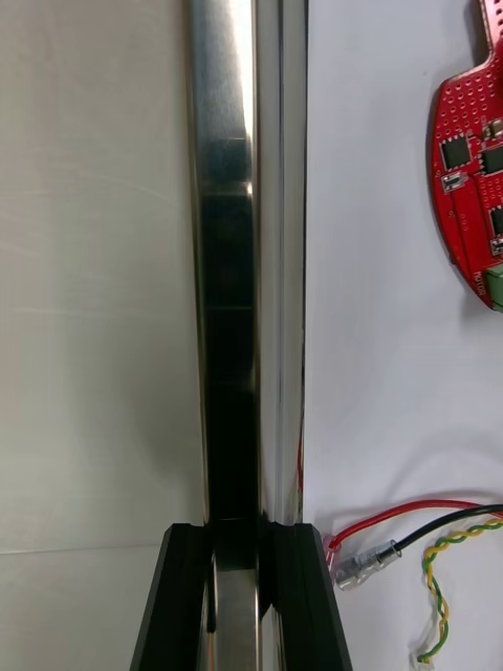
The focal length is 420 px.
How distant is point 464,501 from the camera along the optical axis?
0.401ft

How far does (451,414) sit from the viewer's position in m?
0.11

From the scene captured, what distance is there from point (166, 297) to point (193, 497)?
59mm

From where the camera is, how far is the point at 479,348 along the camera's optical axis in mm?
109

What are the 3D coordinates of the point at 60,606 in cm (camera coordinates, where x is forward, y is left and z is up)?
(12.8, 5.7, -8.5)

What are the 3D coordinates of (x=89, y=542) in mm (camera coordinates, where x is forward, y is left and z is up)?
(122, 45, -61)

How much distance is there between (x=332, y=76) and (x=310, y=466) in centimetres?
10.1

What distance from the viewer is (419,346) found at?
10.9 cm

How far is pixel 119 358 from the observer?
0.11m

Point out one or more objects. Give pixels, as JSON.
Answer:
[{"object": "metal tray", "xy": [224, 262]}]

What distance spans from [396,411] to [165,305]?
6.9cm

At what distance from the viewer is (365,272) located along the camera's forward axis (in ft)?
0.34

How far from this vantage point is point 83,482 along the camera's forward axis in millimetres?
116

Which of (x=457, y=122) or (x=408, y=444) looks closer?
(x=457, y=122)

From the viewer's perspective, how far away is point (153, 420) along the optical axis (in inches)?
4.44

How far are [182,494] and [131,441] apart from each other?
2.2cm
